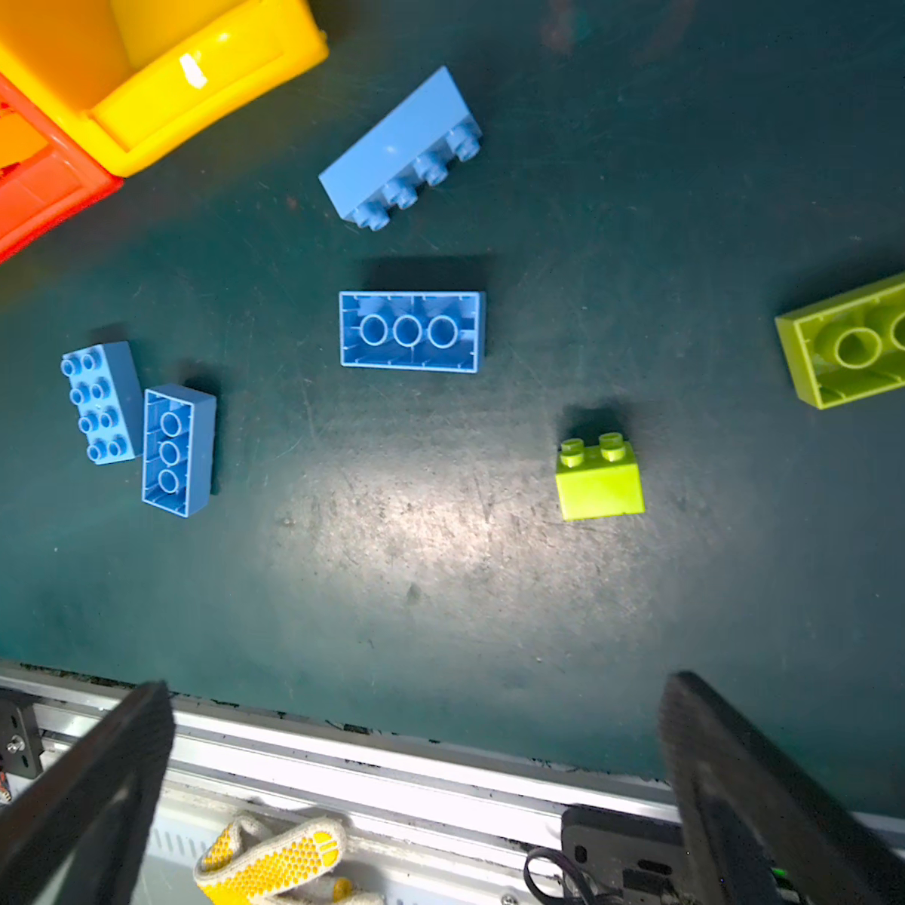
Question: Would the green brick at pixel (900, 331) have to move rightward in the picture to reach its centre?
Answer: No.

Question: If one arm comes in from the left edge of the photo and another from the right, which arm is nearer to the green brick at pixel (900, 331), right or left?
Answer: Right.

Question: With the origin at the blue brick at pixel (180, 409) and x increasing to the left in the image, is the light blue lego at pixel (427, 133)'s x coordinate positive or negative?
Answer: Negative.

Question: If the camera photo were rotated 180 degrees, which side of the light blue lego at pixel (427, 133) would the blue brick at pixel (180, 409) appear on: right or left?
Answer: Right.

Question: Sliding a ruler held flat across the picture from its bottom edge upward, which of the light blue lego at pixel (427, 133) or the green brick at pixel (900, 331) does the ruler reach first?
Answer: The green brick.

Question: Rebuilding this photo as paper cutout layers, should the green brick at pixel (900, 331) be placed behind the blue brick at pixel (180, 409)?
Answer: No.

